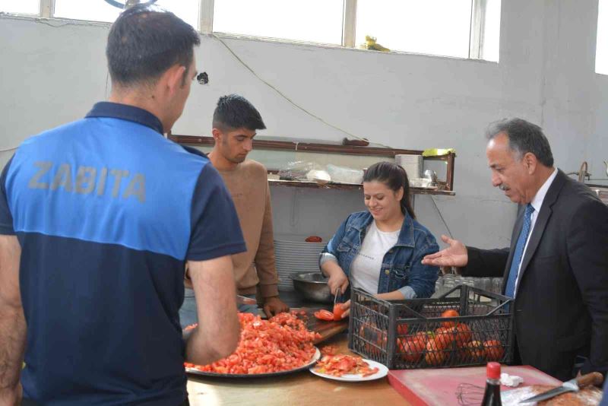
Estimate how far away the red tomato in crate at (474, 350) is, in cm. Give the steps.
Endpoints: (476, 340), (475, 361)
Actual size ≈ 8.2 cm
Apparent size = √((476 - 475)² + (361 - 340)²) = 21 px
Focal length ≈ 590 px
Distance = focal length · actual size / apparent size = 590 · 8.2 / 21 = 230.4 cm
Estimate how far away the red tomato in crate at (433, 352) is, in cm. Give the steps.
Endpoints: (434, 339), (434, 365)
Actual size ≈ 9.9 cm
Apparent size = 365 - 339 = 26 px
Distance = focal length · actual size / apparent size = 590 · 9.9 / 26 = 224.7 cm
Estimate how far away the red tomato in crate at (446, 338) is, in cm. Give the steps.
Endpoints: (444, 328), (444, 348)
Actual size ≈ 7.7 cm
Apparent size = 348 - 328 = 20 px
Distance = focal length · actual size / apparent size = 590 · 7.7 / 20 = 227.2 cm
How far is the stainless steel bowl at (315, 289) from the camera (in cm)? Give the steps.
Endpoints: (291, 276), (332, 302)
Actual size ≈ 32.6 cm
Apparent size = √((332 - 291)² + (302 - 276)²) = 49 px
Distance = focal length · actual size / apparent size = 590 · 32.6 / 49 = 392.5 cm
